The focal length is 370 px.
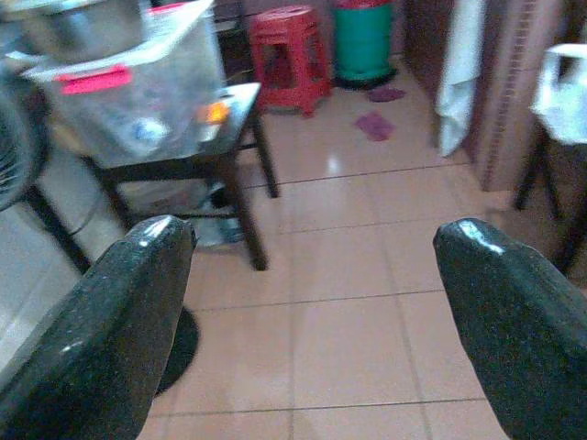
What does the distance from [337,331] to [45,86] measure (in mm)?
811

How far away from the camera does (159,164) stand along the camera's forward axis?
2.803 feet

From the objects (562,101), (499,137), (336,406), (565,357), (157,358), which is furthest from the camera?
(499,137)

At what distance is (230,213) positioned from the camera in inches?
38.27

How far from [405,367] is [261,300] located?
0.397 m

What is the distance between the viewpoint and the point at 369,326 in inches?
35.73

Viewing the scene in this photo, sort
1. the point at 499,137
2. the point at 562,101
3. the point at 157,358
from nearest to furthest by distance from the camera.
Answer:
the point at 157,358 < the point at 562,101 < the point at 499,137

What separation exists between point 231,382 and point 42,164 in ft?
1.994

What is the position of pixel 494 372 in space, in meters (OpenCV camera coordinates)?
(0.041, 0.032, 0.075)

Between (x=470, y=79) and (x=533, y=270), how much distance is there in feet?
4.082

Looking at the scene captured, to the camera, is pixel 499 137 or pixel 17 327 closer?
pixel 17 327

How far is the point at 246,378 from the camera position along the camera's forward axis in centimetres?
86.4

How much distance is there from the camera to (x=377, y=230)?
1132 millimetres

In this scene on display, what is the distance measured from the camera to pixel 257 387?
847 millimetres

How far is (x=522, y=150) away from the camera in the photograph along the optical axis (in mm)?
1080

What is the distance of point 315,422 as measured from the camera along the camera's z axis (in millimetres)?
780

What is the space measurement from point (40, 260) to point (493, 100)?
1239 millimetres

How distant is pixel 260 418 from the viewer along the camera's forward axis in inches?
31.57

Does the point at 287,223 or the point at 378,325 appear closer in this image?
the point at 378,325

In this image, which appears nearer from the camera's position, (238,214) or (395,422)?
(395,422)

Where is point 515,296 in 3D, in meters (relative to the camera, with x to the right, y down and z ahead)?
(0.041, 0.015, 0.068)

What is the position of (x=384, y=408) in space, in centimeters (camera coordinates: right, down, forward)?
(19.0, 40.7, 77.6)

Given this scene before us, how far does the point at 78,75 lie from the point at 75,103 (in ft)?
0.233
